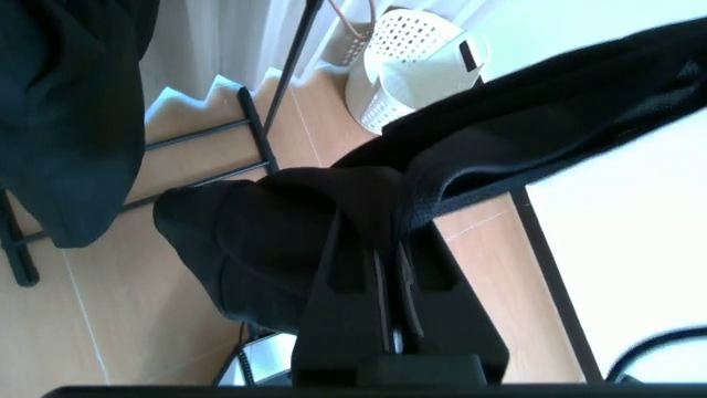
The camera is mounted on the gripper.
<question>Is the surface at (192, 302) nearer to the point the photo was taken from than the surface at (538, 43)?</question>
<answer>yes</answer>
<question>Is it the surface at (146, 155) or the surface at (392, 81) that's closer to the camera? Tell me briefly.</question>
<answer>Looks like the surface at (146, 155).</answer>
<question>What is the depth value of the surface at (52, 122)? Tell me briefly.</question>
<answer>Depth: 31.3 cm.</answer>
